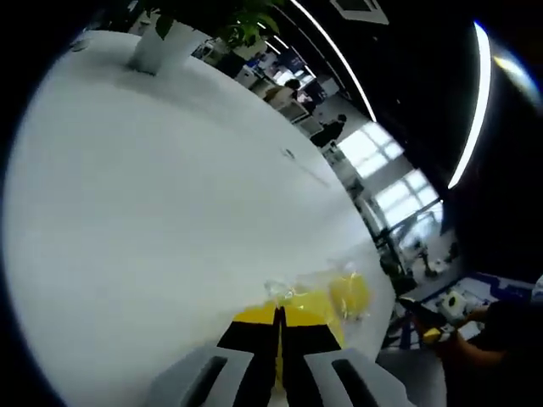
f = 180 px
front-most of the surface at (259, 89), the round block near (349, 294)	The round block near (349, 294)
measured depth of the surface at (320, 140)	3.1 metres
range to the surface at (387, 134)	4.0 metres
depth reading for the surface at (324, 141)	3.1 metres
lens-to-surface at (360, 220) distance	0.9 metres
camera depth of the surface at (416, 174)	3.5 metres
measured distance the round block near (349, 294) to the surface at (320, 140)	3.4 metres
